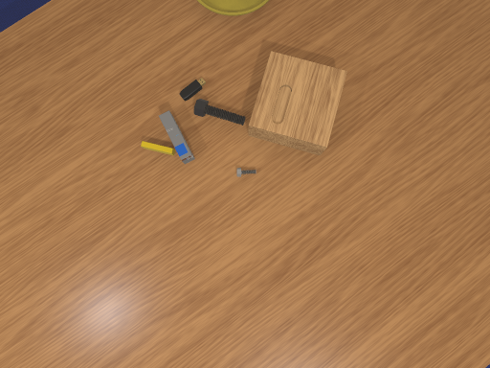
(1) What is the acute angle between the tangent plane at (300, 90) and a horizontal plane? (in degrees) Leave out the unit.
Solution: 0
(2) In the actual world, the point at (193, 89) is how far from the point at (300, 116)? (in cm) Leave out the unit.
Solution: 18.2
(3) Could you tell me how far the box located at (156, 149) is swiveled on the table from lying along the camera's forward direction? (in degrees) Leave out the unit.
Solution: 71
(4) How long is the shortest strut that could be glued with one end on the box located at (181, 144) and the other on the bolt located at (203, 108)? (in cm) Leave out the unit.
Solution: 3.2
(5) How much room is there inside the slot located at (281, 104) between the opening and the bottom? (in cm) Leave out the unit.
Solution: 0.6
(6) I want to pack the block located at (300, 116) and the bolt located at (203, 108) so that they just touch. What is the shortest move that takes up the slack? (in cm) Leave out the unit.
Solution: 1.2
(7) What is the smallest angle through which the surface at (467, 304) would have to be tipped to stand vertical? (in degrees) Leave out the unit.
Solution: 90
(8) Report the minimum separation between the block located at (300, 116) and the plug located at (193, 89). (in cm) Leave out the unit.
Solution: 9.4
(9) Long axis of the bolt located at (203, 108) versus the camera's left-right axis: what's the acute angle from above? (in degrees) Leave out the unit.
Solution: 18
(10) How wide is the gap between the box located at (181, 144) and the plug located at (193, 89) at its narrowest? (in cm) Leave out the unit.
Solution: 3.3
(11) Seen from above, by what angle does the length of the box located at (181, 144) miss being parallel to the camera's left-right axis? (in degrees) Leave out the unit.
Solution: 62
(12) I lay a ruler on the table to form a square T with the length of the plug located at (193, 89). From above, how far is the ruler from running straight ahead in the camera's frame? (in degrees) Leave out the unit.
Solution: 40
